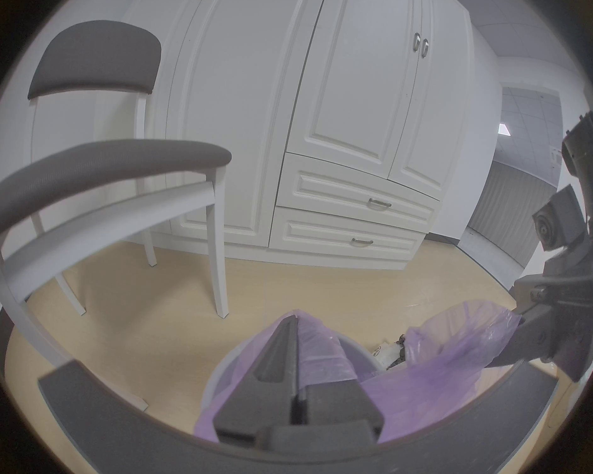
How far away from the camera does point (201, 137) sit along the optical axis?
1.354ft

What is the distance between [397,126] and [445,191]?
441 mm

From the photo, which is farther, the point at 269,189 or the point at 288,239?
the point at 288,239

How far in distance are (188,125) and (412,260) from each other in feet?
4.614

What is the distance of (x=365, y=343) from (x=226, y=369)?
458 millimetres

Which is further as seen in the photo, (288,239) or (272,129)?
(288,239)

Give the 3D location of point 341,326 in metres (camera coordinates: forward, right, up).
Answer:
(0.486, 0.148, -0.295)

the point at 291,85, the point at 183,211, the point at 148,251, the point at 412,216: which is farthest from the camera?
the point at 412,216

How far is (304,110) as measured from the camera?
1.363ft

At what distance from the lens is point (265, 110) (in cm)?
40.3

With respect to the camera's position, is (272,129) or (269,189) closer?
(272,129)

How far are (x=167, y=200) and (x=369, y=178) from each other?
0.593 metres

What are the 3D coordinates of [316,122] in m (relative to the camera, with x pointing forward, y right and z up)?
(0.438, 0.060, 0.355)

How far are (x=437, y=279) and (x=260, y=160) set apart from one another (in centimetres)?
122.8

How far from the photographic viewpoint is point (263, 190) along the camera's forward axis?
0.531m

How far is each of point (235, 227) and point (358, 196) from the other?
0.472 meters

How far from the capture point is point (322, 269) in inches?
28.91

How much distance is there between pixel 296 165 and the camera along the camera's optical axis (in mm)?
499

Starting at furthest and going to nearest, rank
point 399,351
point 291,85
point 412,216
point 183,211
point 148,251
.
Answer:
point 412,216, point 148,251, point 291,85, point 399,351, point 183,211

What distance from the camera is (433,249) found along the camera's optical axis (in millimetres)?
1289

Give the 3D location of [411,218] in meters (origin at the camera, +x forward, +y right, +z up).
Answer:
(0.661, 0.533, 0.086)

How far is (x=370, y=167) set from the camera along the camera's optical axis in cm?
52.9

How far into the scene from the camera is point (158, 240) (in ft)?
1.880
